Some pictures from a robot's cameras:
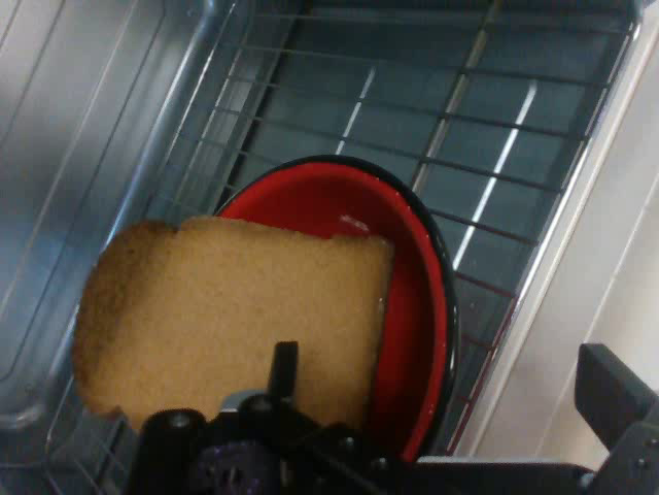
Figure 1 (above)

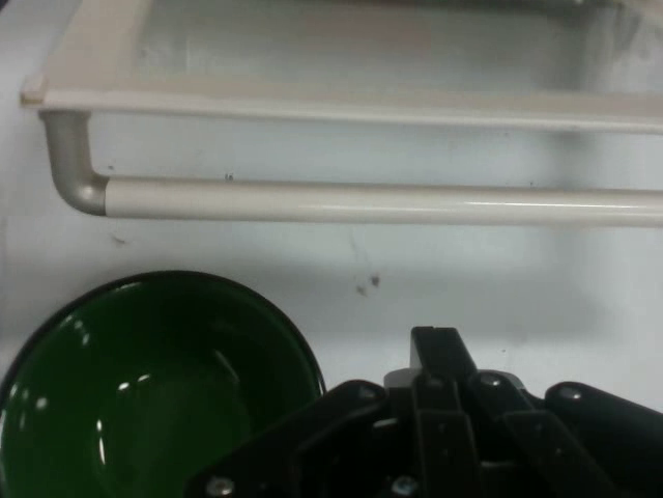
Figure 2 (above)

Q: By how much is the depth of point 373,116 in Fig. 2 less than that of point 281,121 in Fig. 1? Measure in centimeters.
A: 12.8 cm.
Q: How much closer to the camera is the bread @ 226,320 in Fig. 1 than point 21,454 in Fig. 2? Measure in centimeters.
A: 5.0 cm.
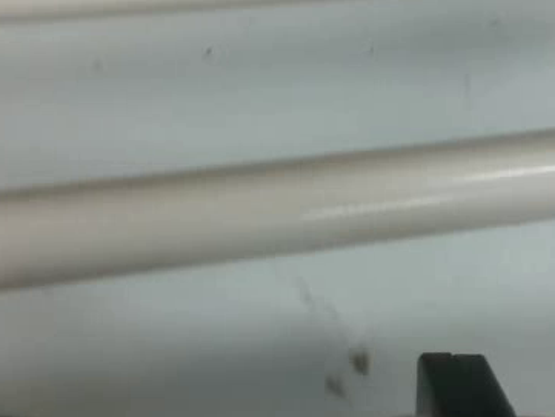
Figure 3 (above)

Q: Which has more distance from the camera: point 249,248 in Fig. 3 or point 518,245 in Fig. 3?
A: Point 518,245 in Fig. 3.
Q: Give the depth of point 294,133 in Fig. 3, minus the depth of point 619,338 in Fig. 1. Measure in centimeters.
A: 8.7 cm.
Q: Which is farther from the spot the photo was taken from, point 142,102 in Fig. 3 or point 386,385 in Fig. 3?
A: Point 142,102 in Fig. 3.
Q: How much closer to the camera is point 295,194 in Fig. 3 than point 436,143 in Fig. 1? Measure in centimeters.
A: 13.5 cm.
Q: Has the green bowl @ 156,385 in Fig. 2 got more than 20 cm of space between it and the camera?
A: Yes.
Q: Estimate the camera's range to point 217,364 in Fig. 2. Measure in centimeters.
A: About 35.9 cm.
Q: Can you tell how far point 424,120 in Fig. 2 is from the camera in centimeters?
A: About 27.6 cm.
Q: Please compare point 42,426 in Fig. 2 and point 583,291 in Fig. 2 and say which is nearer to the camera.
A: Point 42,426 in Fig. 2.
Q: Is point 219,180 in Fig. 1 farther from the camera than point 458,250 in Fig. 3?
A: Yes.
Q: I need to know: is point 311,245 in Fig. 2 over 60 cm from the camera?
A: No.
